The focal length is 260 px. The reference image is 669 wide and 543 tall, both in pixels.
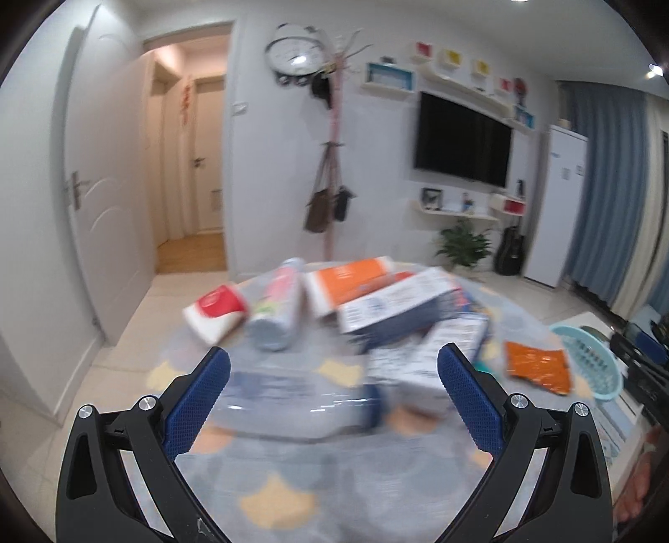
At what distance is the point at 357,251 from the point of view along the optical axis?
1.927 metres

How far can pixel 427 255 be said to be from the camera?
6.799 ft

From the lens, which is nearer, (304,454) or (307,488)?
(307,488)

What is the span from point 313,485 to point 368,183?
5.885 ft

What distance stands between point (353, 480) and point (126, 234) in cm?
187.7

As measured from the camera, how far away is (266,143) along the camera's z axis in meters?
1.455

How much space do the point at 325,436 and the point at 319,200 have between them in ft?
4.437

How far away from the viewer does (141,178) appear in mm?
1473

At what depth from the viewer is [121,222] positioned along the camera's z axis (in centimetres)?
121.2

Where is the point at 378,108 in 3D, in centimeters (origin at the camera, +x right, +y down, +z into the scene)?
(30.3, -115.9, 148.7)

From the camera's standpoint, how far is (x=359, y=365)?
24.5cm

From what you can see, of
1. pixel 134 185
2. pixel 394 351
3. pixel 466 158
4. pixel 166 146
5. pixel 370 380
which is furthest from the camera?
pixel 166 146

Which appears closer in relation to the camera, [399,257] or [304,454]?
[304,454]

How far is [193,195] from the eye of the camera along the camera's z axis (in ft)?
8.908

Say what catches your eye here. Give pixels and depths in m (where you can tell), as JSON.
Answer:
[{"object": "spray can", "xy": [275, 309], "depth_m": 0.268}, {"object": "clear plastic bottle", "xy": [292, 401]}]

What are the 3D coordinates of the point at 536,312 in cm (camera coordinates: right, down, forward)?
(167.7, 29.7, 163.7)

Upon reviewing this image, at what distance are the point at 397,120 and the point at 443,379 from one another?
189.6 cm

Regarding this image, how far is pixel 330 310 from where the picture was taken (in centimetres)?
30.2
